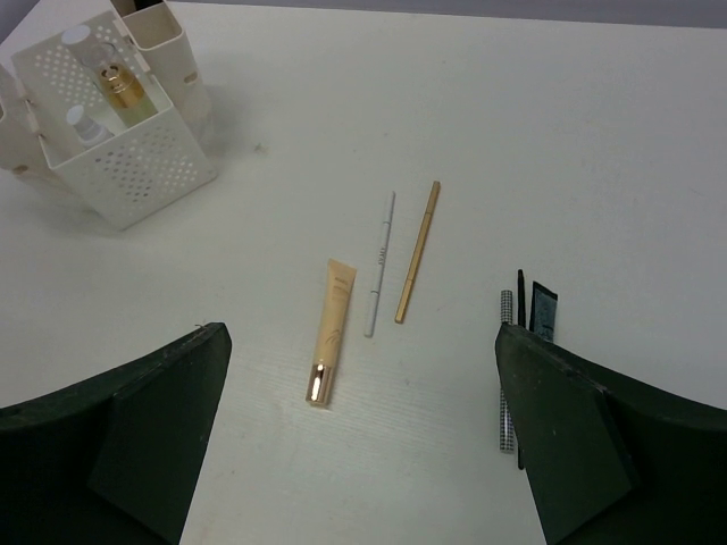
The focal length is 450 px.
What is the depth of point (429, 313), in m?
0.382
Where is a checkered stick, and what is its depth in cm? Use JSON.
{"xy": [507, 308], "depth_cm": 37.0}
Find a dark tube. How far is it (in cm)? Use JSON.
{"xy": [544, 308], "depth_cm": 36.1}
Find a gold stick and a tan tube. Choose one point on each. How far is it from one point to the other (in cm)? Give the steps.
Gold stick: pixel (417, 252), depth ≈ 40.6 cm
Tan tube: pixel (332, 330), depth ≈ 37.0 cm
Gap across the image ≈ 10.0 cm
Depth gap = 40.6 − 37.0 = 3.6 cm
Total distance = √(gap across the image² + depth gap²) = √(10.0² + 3.6²) = 10.6 cm
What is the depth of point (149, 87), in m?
0.473
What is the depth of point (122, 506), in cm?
8.5
